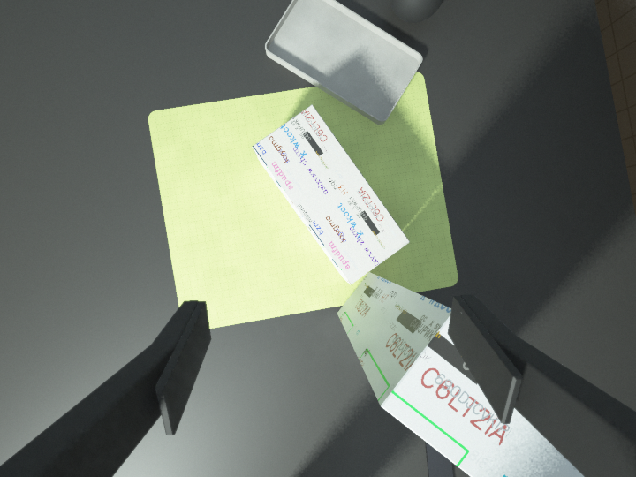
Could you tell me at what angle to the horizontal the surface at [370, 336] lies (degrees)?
90
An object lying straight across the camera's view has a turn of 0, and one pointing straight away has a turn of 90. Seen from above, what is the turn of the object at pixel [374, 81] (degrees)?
31
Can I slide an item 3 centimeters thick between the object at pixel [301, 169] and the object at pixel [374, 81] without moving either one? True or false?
True.
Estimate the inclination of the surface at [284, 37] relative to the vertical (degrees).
90
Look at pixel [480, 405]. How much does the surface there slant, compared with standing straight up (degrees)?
90
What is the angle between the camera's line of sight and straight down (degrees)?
2
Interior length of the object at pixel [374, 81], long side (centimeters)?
17
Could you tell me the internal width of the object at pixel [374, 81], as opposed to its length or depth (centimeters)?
10
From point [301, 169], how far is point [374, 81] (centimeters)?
17
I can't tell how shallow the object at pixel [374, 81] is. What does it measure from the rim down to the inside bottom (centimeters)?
1
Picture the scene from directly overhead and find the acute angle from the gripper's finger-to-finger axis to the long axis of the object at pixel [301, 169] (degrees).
55
